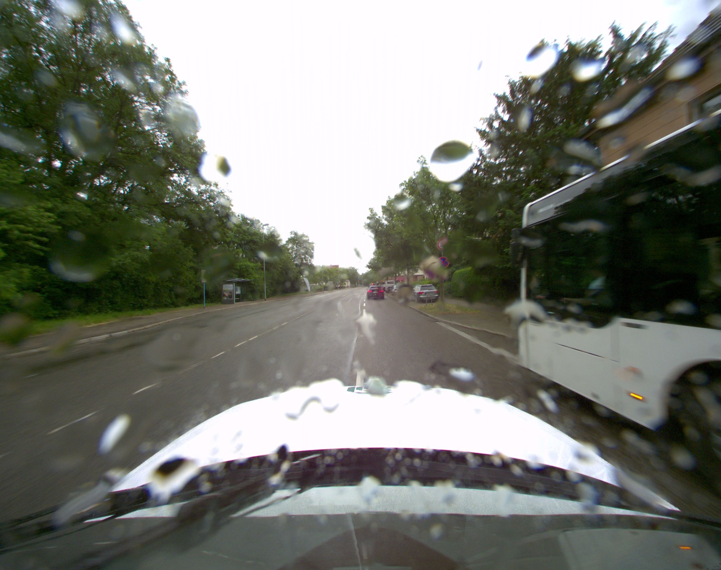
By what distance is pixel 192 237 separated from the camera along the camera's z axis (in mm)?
31093

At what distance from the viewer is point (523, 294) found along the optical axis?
4.04m

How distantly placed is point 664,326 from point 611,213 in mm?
1161

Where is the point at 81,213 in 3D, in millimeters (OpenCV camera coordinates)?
(-14986, -3658, 14205)

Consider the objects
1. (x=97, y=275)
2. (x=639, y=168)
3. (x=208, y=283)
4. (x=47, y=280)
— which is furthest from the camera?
(x=208, y=283)

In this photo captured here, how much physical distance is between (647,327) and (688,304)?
11.9 inches

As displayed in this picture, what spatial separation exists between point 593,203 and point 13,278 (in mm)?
17167

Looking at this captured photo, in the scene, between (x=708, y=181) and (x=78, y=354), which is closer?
(x=708, y=181)

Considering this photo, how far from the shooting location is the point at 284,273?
4661 cm

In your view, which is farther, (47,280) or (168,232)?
(168,232)

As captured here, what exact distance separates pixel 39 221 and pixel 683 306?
19201 millimetres

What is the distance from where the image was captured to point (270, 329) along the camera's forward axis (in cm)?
973

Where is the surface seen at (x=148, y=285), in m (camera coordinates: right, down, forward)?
(-16.00, 0.17, 19.86)

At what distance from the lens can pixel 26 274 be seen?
10339 mm

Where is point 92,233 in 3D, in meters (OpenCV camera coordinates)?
(-17.02, -3.08, 16.82)

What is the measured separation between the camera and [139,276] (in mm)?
19479

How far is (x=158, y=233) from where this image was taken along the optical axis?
17.5 meters

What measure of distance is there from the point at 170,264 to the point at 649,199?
84.3 ft

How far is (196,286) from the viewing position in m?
27.9

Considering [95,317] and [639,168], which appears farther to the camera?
[95,317]

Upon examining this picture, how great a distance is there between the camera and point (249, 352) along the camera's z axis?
6378 mm

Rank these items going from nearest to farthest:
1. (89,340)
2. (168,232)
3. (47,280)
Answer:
(89,340) → (47,280) → (168,232)

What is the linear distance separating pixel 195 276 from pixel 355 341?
83.6 feet
